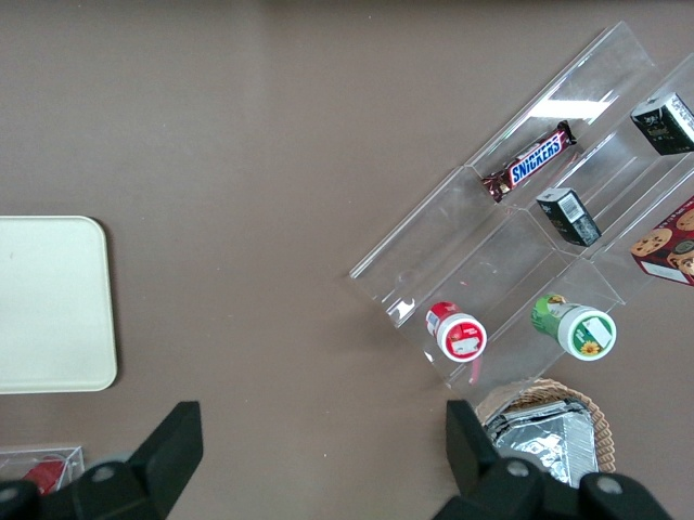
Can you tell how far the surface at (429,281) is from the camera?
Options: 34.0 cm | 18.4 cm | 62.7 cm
62.7 cm
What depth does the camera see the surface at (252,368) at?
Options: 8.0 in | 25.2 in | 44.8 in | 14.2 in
25.2 in
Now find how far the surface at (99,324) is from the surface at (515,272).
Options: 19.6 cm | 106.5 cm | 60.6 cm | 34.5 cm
60.6 cm
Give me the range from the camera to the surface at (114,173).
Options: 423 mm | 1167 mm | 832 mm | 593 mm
593 mm
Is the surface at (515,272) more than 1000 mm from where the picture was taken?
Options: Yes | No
No
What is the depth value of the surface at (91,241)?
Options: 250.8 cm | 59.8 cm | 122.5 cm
59.8 cm
